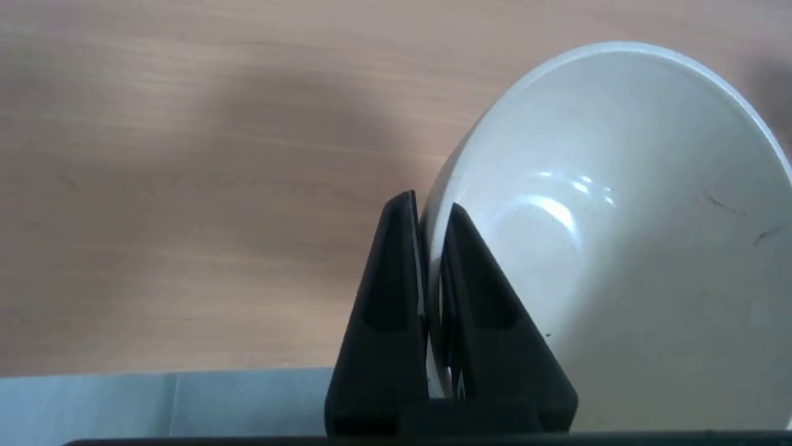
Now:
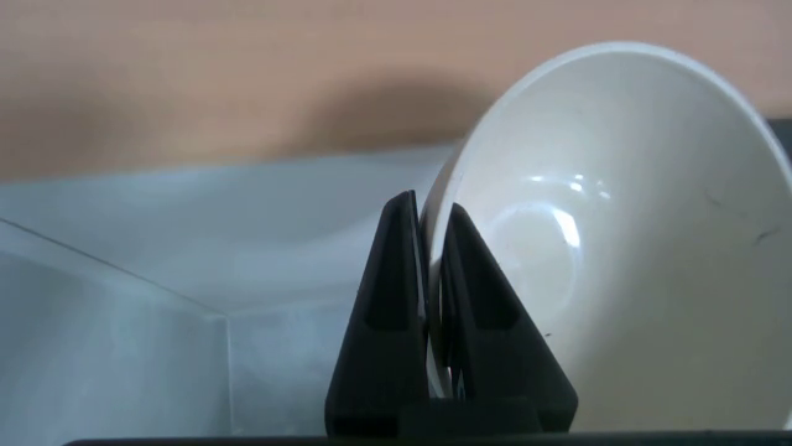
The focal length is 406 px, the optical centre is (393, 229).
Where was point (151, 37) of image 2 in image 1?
[201, 288]
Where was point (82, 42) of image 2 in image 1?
[150, 291]
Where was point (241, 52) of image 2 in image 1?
[267, 306]
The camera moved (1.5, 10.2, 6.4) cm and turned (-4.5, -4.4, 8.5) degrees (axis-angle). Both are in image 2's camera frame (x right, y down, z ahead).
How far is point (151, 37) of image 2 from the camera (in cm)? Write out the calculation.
Same point in image 1: (201, 288)
Lens distortion: small
Corrected for the turn = (201, 288) rotated by (4.5, 4.4, -8.5) degrees = (248, 279)
Parallax in y = 279 − 37 = 242 px
Pixels from centre = 279 − 229 = 50 px
Depth = (focal length × move down − pixels from centre × move ahead) / parallax = (406 × 10.2 − 50 × 6.4) / 242 = (4141.2 − 320) / 242 = 3821.2 / 242 = 15.8 cm
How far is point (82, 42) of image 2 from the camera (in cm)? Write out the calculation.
Same point in image 1: (150, 291)
Lens distortion: small
Corrected for the turn = (150, 291) rotated by (4.5, 4.4, -8.5) degrees = (202, 288)
Parallax in y = 288 − 42 = 246 px
Pixels from centre = 288 − 229 = 59 px
Depth = (focal length × move down − pixels from centre × move ahead) / parallax = (406 × 10.2 − 59 × 6.4) / 246 = (4141.2 − 377.6) / 246 = 3763.6 / 246 = 15.3 cm
